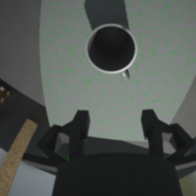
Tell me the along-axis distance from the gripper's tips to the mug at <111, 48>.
7.2 inches
